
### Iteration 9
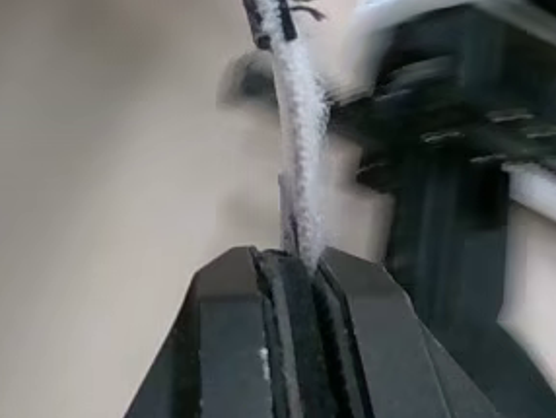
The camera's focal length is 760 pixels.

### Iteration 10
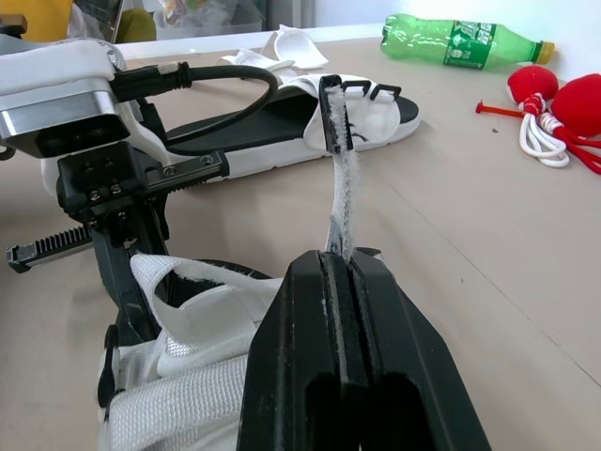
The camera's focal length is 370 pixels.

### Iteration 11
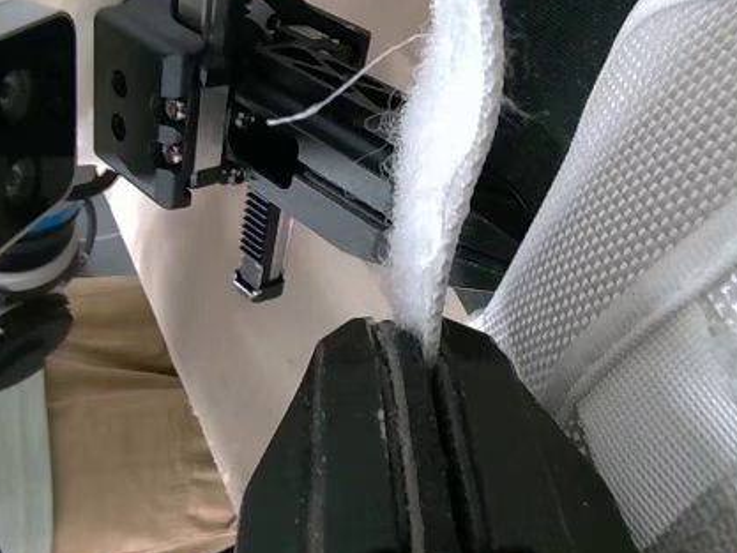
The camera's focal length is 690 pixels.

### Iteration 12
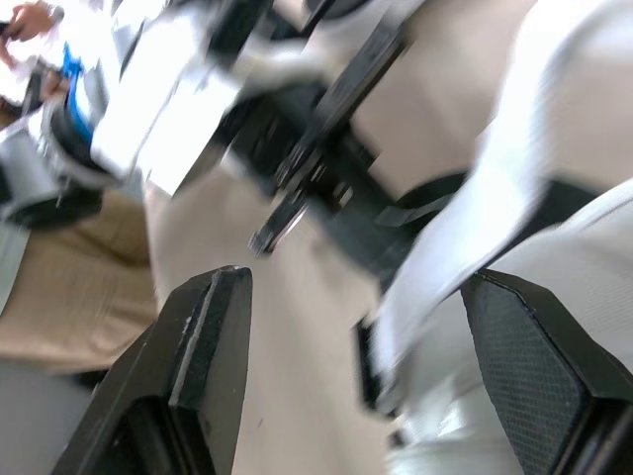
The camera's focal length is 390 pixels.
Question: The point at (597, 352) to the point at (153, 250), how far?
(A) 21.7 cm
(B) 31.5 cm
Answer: B

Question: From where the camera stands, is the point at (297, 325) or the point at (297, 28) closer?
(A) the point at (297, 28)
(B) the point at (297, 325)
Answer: A

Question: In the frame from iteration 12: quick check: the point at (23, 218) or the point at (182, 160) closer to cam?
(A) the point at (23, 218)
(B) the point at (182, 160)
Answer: B

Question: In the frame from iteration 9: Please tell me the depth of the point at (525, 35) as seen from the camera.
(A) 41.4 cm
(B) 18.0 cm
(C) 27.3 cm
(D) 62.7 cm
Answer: B

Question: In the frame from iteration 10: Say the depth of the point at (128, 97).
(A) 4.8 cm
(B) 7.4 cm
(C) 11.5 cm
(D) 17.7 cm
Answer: D

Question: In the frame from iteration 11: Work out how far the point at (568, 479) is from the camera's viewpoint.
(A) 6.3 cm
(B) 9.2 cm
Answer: A

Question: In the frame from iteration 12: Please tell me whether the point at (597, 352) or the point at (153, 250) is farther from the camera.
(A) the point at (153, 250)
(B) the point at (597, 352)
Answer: A

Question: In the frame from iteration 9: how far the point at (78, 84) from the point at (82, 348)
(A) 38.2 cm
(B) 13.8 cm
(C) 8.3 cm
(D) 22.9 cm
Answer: C

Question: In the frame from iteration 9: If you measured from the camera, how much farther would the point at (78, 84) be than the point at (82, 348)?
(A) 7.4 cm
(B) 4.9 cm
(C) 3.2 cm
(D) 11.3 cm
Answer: B

